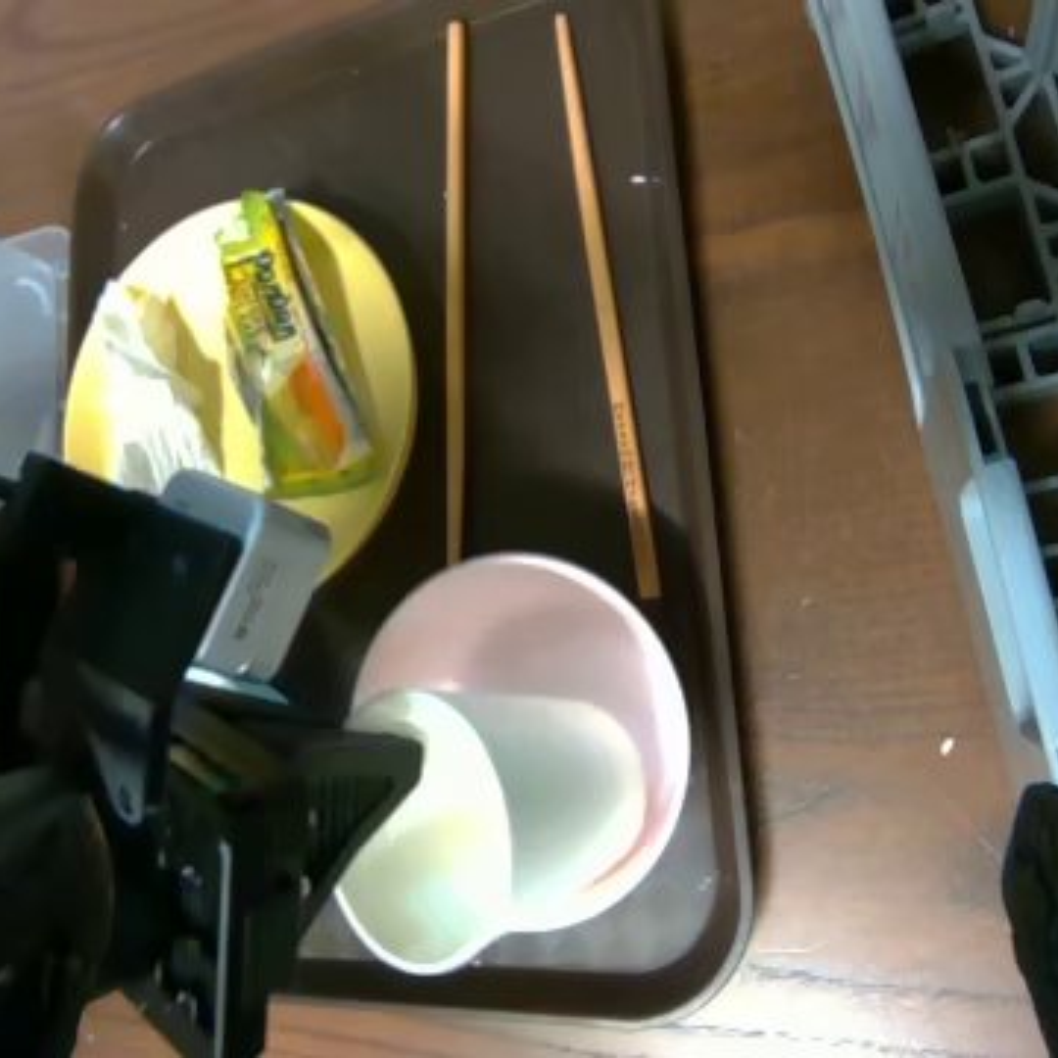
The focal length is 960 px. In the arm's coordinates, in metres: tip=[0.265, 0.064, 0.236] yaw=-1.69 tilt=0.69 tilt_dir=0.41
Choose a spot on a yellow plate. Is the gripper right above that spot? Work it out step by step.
Yellow plate: at (171, 268)
Where the gripper would land: (825, 733)
Error right in the picture ≈ -0.275 m
Error up in the picture ≈ 0.199 m
Picture right, in the arm's axes = (cos(yaw), sin(yaw)) = (cos(-1.69), sin(-1.69)) = (-0.119, -0.993)
Picture up, in the arm's axes = (-sin(yaw), cos(yaw)) = (0.993, -0.119)
Move = error right · picture right + error up · picture up = -0.275 · (-0.119, -0.993) + 0.199 · (0.993, -0.119) = (0.230, 0.249) m
Goal = tip + move = (0.265, 0.064) + (0.230, 0.249) = (0.495, 0.313) m
Length of the move = √(0.230² + 0.249²) = 0.339 m
Lined up (within 0.02 m)? 0.339 ≥ 0.02, so no
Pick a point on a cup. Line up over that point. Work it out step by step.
Cup: at (518, 821)
Where the gripper would land: (825, 733)
Error right in the picture ≈ -0.068 m
Error up in the picture ≈ -0.019 m
Picture right, in the arm's axes = (cos(yaw), sin(yaw)) = (cos(-1.69), sin(-1.69)) = (-0.119, -0.993)
Picture up, in the arm's axes = (-sin(yaw), cos(yaw)) = (0.993, -0.119)
Move = error right · picture right + error up · picture up = -0.068 · (-0.119, -0.993) + (-0.019) · (0.993, -0.119) = (-0.011, 0.070) m
Goal = tip + move = (0.265, 0.064) + (-0.011, 0.070) = (0.254, 0.134) m
Length of the move = √((-0.011)² + 0.070²) = 0.071 m
Already lined up (within 0.02 m)? 0.071 ≥ 0.02, so no
